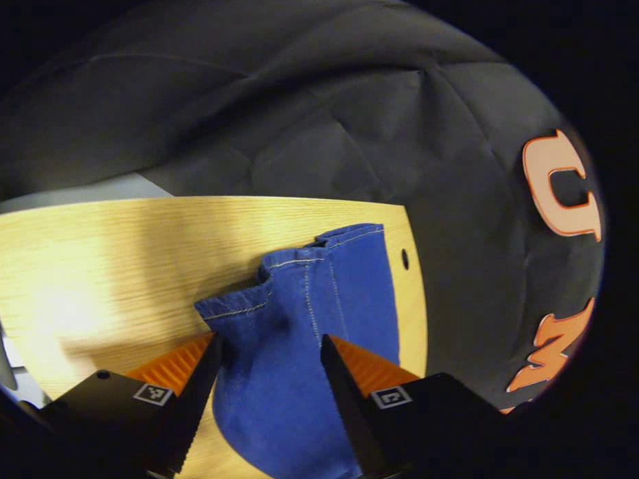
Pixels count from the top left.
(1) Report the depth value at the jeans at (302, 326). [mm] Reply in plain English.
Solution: Looking through the camera, the jeans at (302, 326) is about 214 mm away.
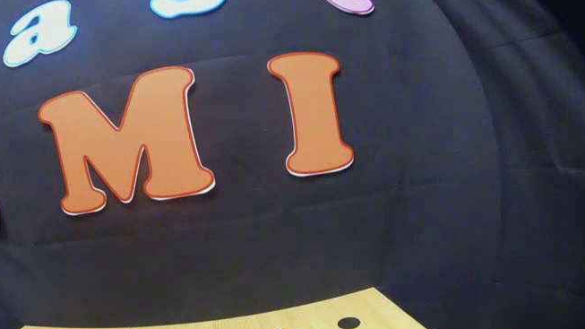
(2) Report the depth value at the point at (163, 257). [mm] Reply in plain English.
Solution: Looking through the camera, the point at (163, 257) is about 514 mm away.
